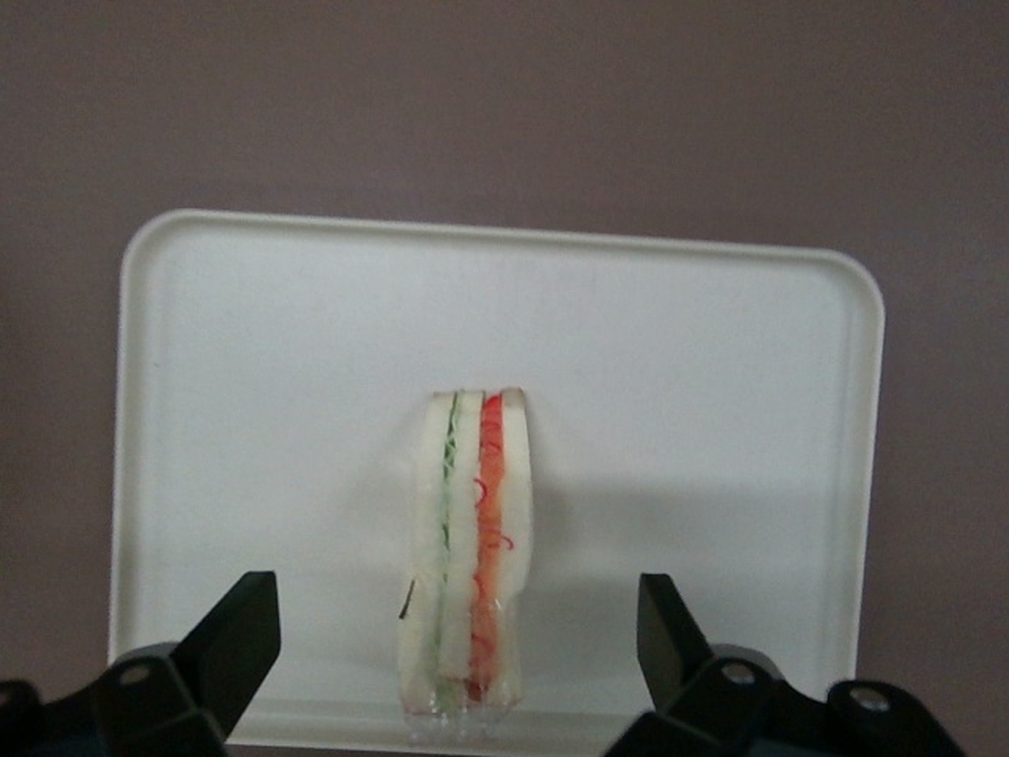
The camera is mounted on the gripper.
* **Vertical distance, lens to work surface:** 0.31 m.
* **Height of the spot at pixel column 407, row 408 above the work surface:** 0.00 m.
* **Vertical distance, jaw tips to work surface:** 0.15 m.
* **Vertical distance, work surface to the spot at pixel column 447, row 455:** 0.03 m.
